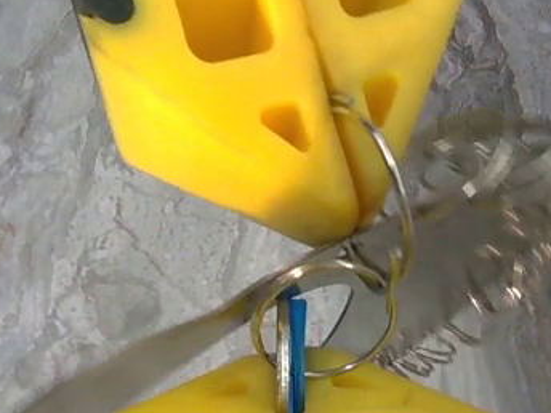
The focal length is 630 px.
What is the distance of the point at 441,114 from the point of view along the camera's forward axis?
35.9cm

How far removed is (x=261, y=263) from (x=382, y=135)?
0.749ft

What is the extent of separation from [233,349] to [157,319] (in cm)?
3.5

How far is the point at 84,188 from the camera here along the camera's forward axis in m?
0.31

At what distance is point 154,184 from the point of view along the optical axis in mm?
314

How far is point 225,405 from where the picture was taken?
0.08 m

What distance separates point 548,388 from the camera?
0.927ft

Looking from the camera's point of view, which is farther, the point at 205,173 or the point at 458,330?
the point at 458,330

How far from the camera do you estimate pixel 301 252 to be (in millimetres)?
305

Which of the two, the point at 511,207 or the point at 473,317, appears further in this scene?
the point at 511,207

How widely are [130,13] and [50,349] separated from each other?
0.755 feet

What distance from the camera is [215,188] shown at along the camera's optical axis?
0.08m

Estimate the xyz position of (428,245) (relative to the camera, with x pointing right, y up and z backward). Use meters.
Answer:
(0.076, -0.019, -0.313)

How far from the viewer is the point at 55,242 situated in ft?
0.96

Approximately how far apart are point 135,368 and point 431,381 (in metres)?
0.13

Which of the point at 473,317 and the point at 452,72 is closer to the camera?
the point at 473,317

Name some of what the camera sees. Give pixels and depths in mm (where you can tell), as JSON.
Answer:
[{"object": "keyring", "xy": [391, 181]}, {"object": "silver blade", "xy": [90, 386], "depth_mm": 262}, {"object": "blue key", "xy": [297, 346], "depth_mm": 81}]

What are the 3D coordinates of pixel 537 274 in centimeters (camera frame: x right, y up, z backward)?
(13.0, -3.3, -31.1)
